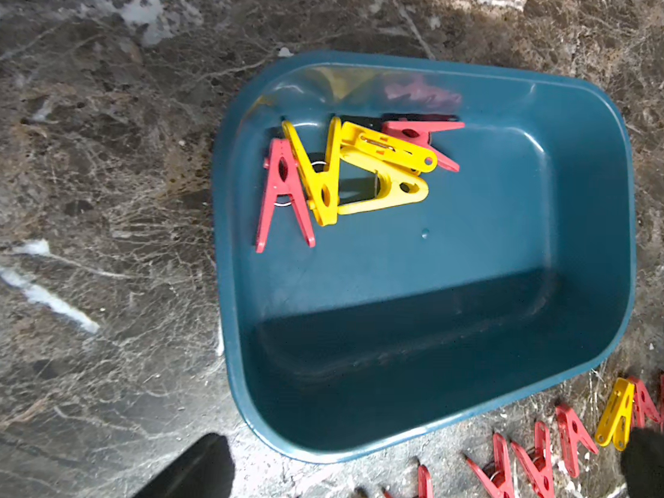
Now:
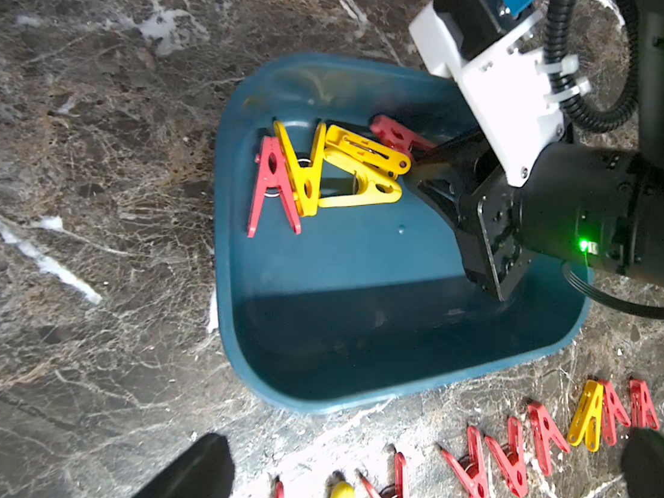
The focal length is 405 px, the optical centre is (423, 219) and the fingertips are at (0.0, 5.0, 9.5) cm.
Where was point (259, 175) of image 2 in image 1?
[268, 182]
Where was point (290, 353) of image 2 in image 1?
[310, 376]
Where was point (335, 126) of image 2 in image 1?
[350, 122]
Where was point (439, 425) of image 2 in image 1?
[464, 434]
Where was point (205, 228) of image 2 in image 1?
[209, 243]
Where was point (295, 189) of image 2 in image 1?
[311, 197]
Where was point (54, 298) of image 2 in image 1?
[47, 330]
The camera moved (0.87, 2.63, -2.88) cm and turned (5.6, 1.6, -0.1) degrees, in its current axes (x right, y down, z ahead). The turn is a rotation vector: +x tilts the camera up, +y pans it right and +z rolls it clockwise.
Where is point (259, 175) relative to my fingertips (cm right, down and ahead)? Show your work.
Match in image 1: (268, 182)
Lens distortion: small
Corrected for the turn = (268, 182) rotated by (-5.6, -1.6, 0.1) degrees = (256, 221)
Disparity in y = 221 − 175 = 46 px
Pixels from centre = 221 − 219 = 2 px
Depth = (focal length × move down − pixels from centre × move ahead) ÷ disparity = (405 × 2.63 − 2 × (-2.88)) ÷ 46 = (1065.15 − (-5.76)) ÷ 46 = 1070.91 ÷ 46 = 23.3 cm
Right of the camera ≈ -9.4 cm
Down from the camera ≈ -2.4 cm
From the fingertips = (right, down, depth) − fingertips = (-9.4, -2.4, 23.3) − (0.0, 5.0, 9.5) = (-9.4, -7.4, 13.8) cm
Between the fingers? no
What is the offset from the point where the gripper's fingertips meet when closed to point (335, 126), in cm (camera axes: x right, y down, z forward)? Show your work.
Match in image 1: (350, 122)
Lens distortion: small
Corrected for the turn = (350, 122) rotated by (-5.6, -1.6, 0.1) degrees = (340, 162)
Disparity in y = 162 − 126 = 36 px
Pixels from centre = 162 − 219 = -57 px
Depth = (focal length × move down − pixels from centre × move ahead) ÷ disparity = (405 × 2.63 − (-57) × (-2.88)) ÷ 36 = (1065.15 − 164.16) ÷ 36 = 900.99 ÷ 36 = 25.0 cm
Right of the camera ≈ -5.5 cm
Down from the camera ≈ -5.4 cm
From the fingertips = (right, down, depth) − fingertips = (-5.5, -5.4, 25.0) − (0.0, 5.0, 9.5) = (-5.5, -10.4, 15.5) cm
Between the fingers? no
